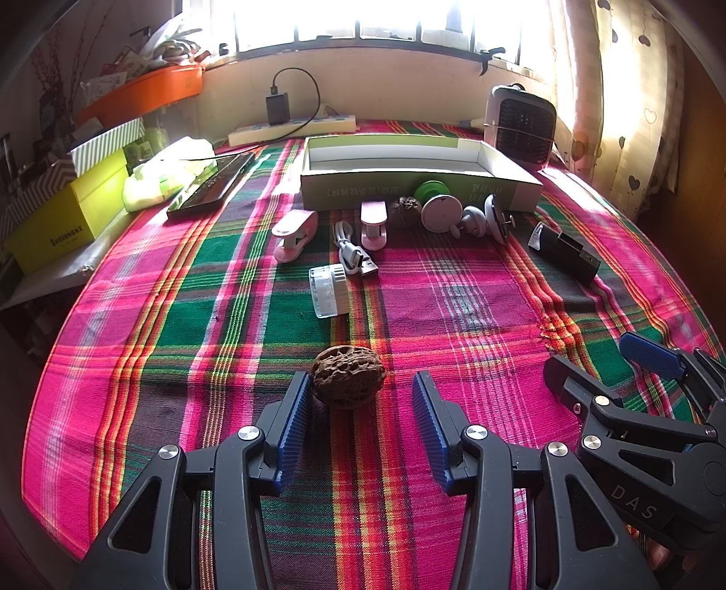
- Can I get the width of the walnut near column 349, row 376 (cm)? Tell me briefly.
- In reality, the walnut near column 349, row 376 is 3.0 centimeters wide.
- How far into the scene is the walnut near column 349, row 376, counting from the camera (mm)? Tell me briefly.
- Along the camera's viewing axis, the walnut near column 349, row 376 is 107 millimeters out.
